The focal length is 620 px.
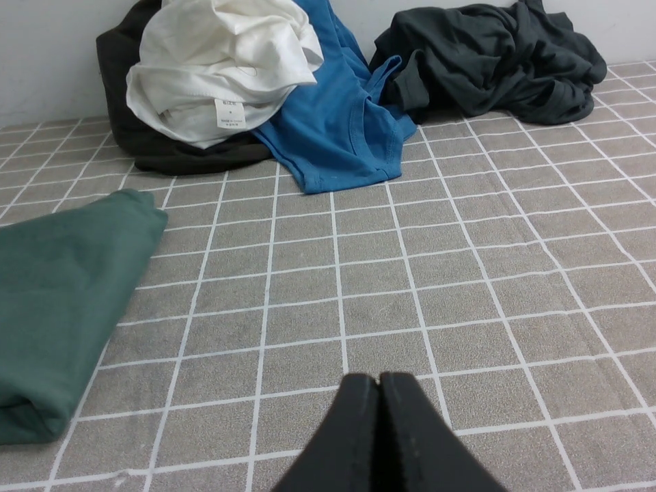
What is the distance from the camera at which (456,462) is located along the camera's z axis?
81mm

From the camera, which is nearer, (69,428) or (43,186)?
(69,428)

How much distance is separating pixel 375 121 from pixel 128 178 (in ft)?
0.794

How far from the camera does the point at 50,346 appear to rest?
13.50 inches

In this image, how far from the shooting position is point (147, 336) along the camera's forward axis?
0.391 meters

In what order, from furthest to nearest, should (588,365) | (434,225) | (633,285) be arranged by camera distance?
(434,225) > (633,285) > (588,365)

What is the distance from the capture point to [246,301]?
411 millimetres

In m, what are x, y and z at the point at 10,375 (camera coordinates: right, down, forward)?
(-0.159, 0.065, 0.320)

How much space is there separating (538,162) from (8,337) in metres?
0.424

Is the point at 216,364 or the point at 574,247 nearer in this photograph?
the point at 216,364

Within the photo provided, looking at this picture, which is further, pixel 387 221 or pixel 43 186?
pixel 43 186

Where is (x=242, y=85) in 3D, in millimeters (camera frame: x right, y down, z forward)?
(-77, -146, 574)

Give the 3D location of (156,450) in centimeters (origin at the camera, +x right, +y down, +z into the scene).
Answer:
(-8.5, 10.2, 31.2)

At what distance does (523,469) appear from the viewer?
0.918ft

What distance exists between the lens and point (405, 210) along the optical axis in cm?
49.3

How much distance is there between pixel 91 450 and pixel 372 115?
1.241 feet

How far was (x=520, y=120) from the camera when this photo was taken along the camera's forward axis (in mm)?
624

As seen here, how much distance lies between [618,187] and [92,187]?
465 millimetres

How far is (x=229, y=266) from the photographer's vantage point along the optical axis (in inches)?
17.73

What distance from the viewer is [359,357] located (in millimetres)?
355

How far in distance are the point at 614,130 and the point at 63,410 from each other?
519 millimetres

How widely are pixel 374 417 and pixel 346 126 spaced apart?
0.511m

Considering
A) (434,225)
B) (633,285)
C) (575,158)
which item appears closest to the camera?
(633,285)
